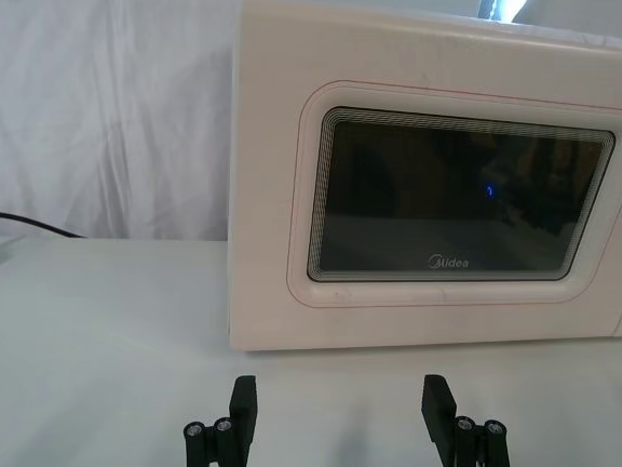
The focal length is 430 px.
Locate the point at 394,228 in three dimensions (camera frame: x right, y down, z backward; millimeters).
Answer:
(61, -3, -315)

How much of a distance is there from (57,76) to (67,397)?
0.403m

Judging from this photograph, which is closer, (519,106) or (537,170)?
(519,106)

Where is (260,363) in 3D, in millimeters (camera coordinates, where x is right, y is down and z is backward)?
(-39, 102, -333)

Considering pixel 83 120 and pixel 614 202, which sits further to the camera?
pixel 83 120

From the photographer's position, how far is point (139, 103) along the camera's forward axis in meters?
0.542

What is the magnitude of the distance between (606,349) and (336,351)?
0.256 metres

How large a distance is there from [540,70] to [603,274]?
193 mm

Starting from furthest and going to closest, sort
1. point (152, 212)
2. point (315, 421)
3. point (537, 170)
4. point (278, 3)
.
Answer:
point (152, 212), point (537, 170), point (315, 421), point (278, 3)

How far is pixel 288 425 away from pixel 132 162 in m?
0.423

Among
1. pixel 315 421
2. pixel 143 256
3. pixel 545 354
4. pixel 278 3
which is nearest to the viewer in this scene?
pixel 278 3

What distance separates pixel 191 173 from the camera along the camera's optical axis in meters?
0.583

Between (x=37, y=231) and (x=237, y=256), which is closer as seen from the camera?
(x=237, y=256)

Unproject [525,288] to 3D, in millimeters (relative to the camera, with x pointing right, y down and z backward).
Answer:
(181, 46, -358)

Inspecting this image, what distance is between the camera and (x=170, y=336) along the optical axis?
35.6cm

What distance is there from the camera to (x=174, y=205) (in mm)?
595

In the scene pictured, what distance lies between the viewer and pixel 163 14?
1.689ft

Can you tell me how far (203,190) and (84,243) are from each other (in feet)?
0.537

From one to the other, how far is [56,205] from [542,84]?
0.570 m

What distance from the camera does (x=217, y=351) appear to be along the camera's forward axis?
1.123 ft

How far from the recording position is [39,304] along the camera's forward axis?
0.384 meters

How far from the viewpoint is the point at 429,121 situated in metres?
0.283

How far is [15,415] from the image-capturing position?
0.874ft
